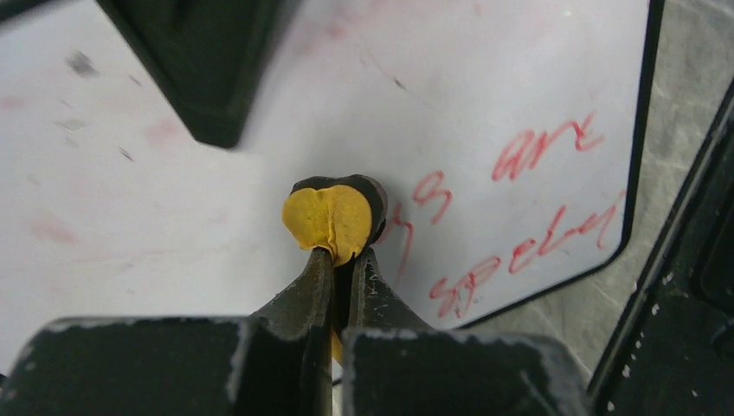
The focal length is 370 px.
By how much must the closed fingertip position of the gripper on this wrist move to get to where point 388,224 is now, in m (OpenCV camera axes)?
(0.016, -0.011, 0.022)

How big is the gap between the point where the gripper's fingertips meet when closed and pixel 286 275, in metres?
0.04

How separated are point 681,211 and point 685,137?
50 mm

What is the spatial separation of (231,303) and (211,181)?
2.75 inches

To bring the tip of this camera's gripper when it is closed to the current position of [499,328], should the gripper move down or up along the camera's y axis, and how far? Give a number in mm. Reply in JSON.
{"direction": "down", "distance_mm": 51}

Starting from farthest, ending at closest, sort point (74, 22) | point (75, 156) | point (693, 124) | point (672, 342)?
point (693, 124) → point (672, 342) → point (75, 156) → point (74, 22)

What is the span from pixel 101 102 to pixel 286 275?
100 mm

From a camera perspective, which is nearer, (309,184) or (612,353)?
(309,184)

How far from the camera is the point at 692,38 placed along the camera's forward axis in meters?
0.25

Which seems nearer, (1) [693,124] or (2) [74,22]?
(2) [74,22]

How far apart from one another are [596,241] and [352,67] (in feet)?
0.55

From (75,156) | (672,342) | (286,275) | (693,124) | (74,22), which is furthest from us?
(693,124)

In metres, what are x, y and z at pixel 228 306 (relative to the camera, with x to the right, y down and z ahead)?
(-0.068, 0.047, 0.183)

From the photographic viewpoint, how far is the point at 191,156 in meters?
0.14

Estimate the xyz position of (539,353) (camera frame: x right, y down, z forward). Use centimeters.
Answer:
(1.5, 1.2, 3.2)

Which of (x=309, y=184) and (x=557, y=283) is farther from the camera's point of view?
(x=557, y=283)

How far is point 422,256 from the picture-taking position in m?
0.19

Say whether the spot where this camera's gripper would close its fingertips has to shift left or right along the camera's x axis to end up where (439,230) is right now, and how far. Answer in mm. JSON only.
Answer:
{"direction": "right", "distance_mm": 41}

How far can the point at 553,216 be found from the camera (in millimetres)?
187

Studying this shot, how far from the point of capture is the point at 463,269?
0.20 m

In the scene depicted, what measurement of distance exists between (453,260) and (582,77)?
100 millimetres

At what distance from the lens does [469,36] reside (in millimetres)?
126

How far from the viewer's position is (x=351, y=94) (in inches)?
5.21

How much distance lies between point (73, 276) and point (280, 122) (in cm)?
11.2

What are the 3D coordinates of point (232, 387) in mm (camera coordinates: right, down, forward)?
(-11, 15, 31)

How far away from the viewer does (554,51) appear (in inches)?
5.32

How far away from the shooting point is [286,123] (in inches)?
5.28
